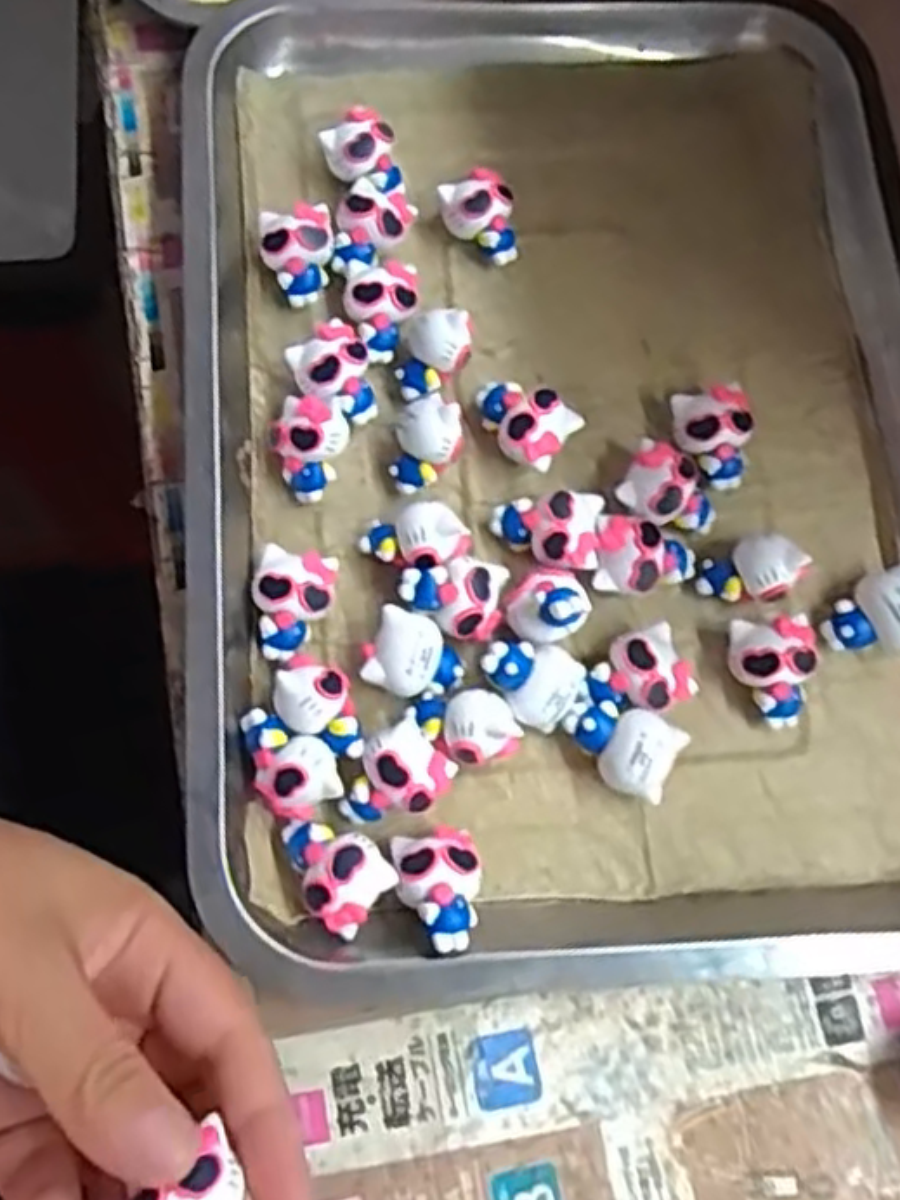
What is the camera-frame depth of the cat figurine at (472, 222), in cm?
37.1
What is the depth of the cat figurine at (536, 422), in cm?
34.8
